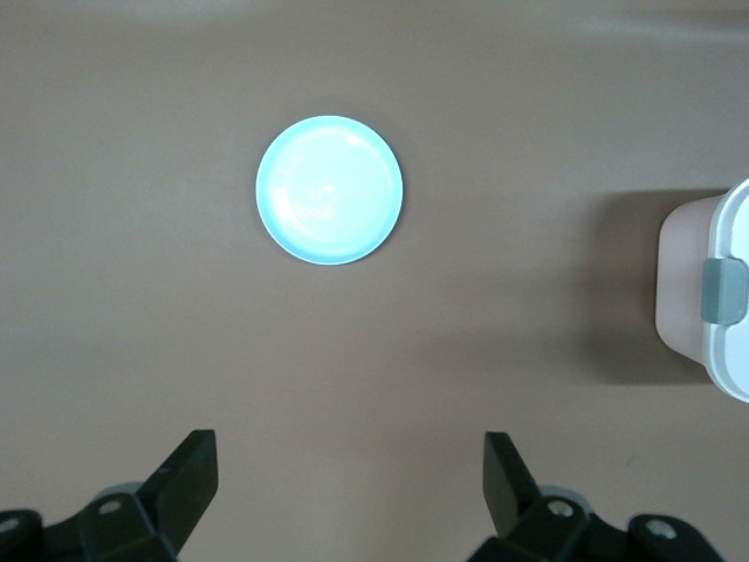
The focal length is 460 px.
Ignore everything else; how wide is the light blue plate?
7.3in
What's the 3D distance the handle at pixel [719, 292] to the light blue plate at pixel [329, 190]?
17.4in
The light blue plate or the handle, which one's closer?
the handle
